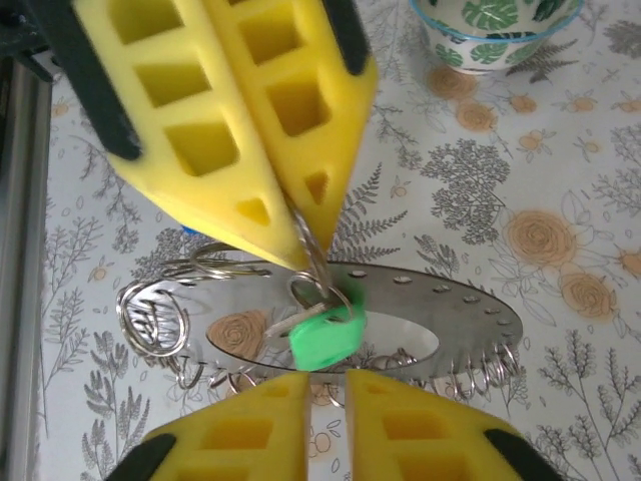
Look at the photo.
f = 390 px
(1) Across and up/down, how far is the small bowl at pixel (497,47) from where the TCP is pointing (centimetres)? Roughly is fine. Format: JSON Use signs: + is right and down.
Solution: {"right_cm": 12, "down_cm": -8}
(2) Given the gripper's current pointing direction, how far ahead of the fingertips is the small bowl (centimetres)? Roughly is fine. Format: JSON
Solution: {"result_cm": 22}
